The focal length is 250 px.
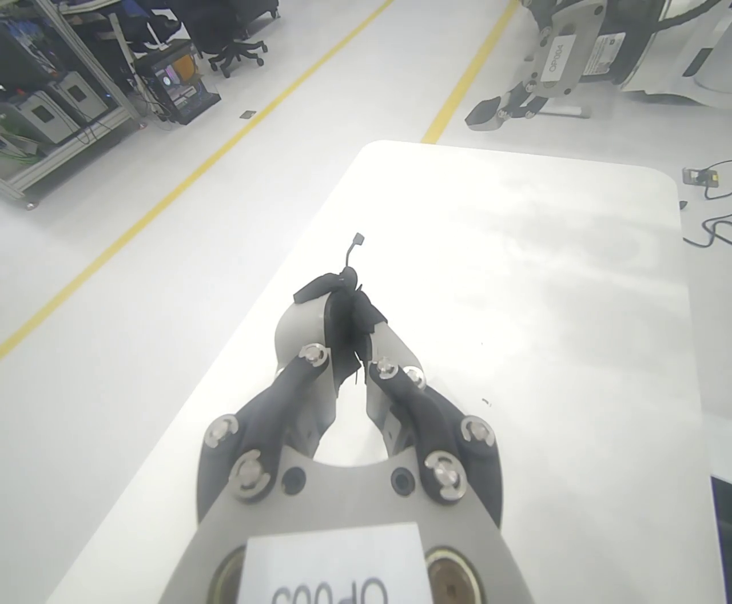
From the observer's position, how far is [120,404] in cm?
112.5

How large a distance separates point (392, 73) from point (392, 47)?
0.533 metres

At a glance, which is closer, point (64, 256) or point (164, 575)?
point (164, 575)

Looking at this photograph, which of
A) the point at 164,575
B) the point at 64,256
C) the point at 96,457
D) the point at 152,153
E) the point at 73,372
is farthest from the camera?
the point at 152,153

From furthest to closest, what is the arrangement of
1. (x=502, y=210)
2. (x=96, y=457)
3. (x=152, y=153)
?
(x=152, y=153)
(x=96, y=457)
(x=502, y=210)

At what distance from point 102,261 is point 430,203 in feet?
6.708

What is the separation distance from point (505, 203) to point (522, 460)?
418mm

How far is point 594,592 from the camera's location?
0.233 meters

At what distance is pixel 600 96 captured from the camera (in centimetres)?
165.0

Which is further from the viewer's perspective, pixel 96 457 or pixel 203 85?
pixel 203 85

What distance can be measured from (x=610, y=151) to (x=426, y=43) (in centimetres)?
196.0

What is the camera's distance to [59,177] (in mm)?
2180

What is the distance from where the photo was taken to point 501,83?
1848mm

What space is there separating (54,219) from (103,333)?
53.17 inches

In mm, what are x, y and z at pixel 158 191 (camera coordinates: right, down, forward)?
(-1430, -801, 1880)

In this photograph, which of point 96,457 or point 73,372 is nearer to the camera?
point 96,457

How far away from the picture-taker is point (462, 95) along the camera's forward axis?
1.851m

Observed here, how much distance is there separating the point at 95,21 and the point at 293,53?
1.675 m

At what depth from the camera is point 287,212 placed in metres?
1.539

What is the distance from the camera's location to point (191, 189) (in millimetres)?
1833

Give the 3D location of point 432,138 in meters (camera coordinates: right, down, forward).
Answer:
(0.527, -1.059, 1.668)

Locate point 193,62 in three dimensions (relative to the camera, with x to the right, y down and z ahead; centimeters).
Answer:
(-140.4, -210.2, 225.9)

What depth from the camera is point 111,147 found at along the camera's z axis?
233.2cm
